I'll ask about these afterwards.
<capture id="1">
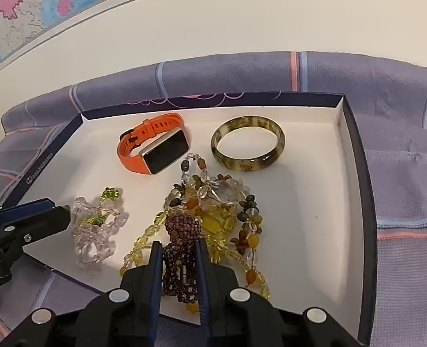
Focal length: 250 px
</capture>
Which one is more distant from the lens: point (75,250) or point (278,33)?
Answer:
point (278,33)
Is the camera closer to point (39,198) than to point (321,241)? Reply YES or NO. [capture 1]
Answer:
NO
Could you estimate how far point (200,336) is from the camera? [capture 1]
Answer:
113 millimetres
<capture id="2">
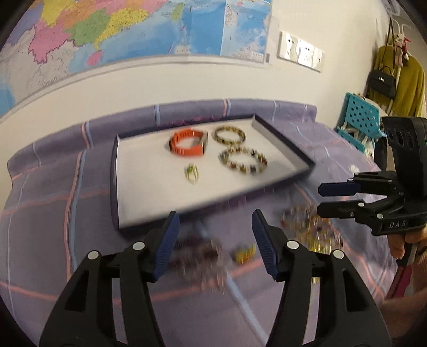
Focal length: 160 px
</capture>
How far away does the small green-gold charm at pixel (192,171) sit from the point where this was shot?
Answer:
234 millimetres
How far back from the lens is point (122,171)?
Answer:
222 millimetres
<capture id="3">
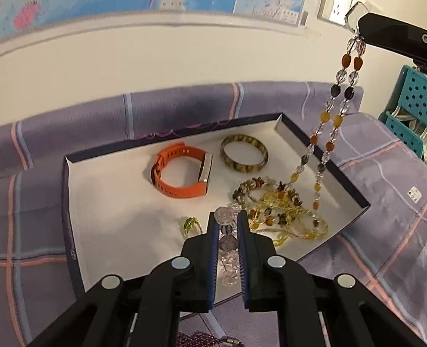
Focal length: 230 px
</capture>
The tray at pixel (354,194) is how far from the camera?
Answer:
235 millimetres
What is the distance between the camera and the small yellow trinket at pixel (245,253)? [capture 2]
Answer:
148 millimetres
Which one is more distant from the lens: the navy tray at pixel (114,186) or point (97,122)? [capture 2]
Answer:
point (97,122)
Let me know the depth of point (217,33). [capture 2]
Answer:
268 millimetres
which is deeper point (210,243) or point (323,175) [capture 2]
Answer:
point (323,175)
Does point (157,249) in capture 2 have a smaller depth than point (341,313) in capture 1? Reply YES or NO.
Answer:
YES
